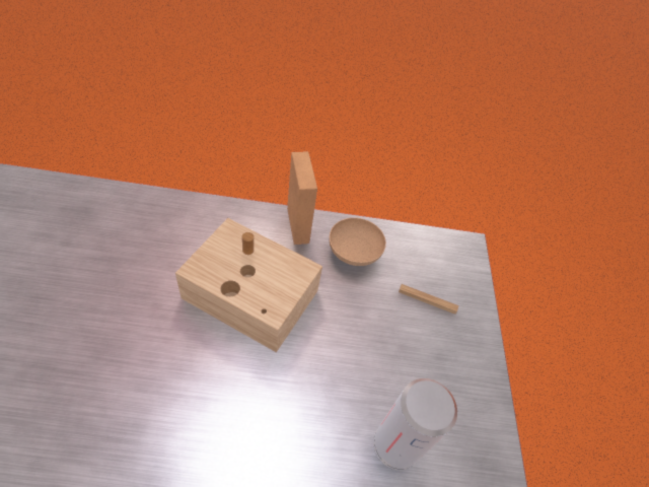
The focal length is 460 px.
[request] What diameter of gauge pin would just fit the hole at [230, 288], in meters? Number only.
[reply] 0.024
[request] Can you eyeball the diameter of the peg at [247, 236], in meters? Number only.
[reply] 0.015
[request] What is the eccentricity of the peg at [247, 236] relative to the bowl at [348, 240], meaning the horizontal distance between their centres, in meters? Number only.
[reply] 0.163
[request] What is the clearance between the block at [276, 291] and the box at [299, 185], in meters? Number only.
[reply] 0.051
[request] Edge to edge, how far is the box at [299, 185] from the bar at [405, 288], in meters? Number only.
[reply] 0.147
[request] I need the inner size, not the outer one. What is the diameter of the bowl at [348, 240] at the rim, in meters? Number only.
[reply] 0.081
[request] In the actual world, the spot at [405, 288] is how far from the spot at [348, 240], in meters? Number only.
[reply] 0.114
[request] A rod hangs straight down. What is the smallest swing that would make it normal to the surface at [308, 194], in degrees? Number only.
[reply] 89
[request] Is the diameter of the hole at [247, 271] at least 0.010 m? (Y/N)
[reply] Y.
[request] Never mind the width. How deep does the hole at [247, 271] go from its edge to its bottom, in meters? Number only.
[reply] 0.023
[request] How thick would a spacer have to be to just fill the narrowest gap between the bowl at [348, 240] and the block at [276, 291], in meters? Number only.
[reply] 0.052
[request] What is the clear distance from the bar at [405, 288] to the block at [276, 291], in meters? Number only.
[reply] 0.114
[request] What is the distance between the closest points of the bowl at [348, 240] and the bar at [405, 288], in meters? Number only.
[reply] 0.047
